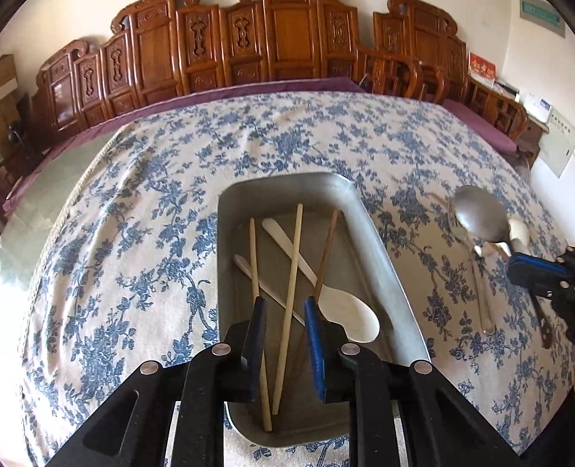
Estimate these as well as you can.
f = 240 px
The range from the camera to the point at (x=212, y=186) is 11.7 inches.
Weighing the point at (x=195, y=302) against the point at (x=230, y=145) for camera distance, the nearer is the point at (x=195, y=302).
The estimated depth of the point at (x=395, y=301) from the camera is 6.0 inches.
From the viewpoint of this photo, the point at (x=218, y=88) is 39.7 inches away.
From where the picture was taken, the point at (x=279, y=368) is about 6.1 inches away.
As far as I can tell, the point at (x=206, y=274) is 8.4 inches from the camera.
